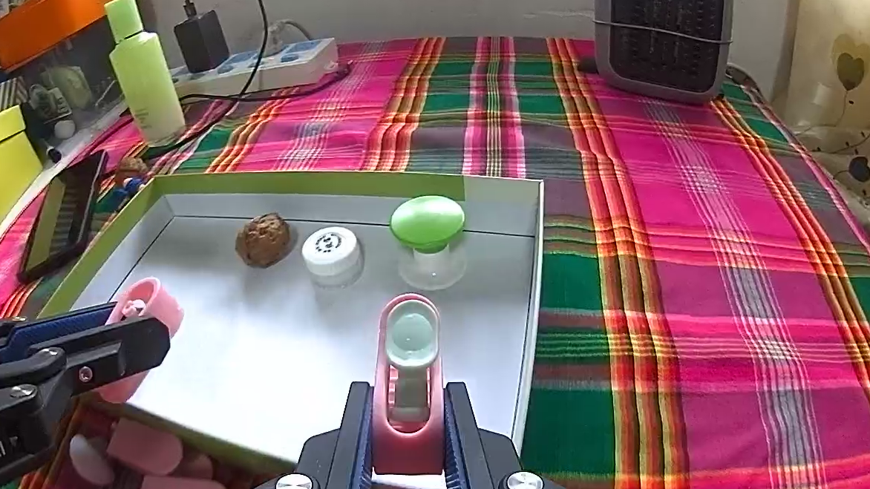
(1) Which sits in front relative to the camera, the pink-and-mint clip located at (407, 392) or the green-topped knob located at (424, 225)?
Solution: the pink-and-mint clip
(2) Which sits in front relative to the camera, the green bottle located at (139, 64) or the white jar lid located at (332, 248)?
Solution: the white jar lid
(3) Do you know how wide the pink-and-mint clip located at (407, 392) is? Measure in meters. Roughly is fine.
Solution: 0.02 meters
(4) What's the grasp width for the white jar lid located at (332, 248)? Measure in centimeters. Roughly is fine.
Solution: 3 centimeters
